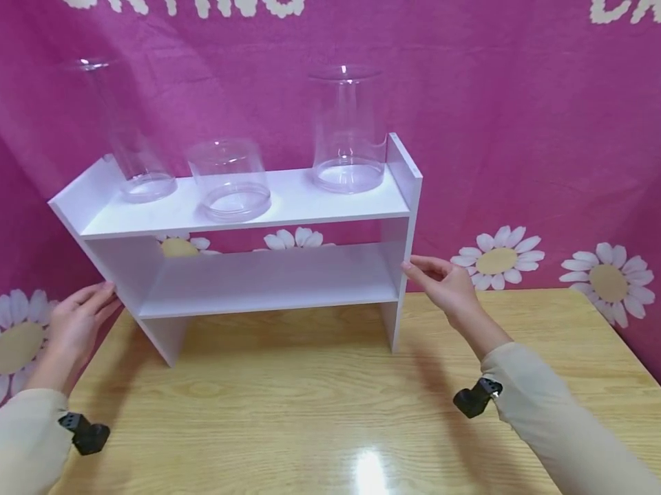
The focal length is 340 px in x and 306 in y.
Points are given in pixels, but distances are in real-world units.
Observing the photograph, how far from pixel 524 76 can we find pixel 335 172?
29.1 cm

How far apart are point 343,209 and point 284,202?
79mm

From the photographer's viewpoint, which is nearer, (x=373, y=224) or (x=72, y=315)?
(x=72, y=315)

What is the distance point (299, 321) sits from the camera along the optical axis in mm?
705

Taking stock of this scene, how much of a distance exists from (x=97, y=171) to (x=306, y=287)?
34.1cm

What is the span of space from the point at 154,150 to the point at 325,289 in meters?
0.334

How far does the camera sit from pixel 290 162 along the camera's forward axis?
56.6 centimetres

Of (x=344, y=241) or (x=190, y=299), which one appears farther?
(x=344, y=241)

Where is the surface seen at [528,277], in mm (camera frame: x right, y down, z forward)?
(409, 69, 723)

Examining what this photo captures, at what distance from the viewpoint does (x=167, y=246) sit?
637 millimetres

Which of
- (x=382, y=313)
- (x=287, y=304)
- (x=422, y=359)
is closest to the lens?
(x=287, y=304)

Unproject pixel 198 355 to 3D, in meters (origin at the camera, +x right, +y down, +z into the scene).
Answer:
(-0.249, 0.228, 0.646)

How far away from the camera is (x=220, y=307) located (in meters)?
0.536

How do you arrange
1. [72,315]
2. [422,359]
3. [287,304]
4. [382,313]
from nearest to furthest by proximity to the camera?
[72,315] → [287,304] → [422,359] → [382,313]

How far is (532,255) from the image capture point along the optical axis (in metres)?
0.684

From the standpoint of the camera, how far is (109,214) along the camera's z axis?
44.2 centimetres

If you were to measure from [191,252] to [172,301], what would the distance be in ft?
0.426

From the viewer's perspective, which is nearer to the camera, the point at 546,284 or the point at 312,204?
the point at 312,204

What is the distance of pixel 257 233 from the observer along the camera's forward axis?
635mm

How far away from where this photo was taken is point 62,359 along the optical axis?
388mm

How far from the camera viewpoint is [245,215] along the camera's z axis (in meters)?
0.425

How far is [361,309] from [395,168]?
35.4 cm

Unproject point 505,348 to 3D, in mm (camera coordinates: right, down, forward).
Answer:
(185, 120, 370)
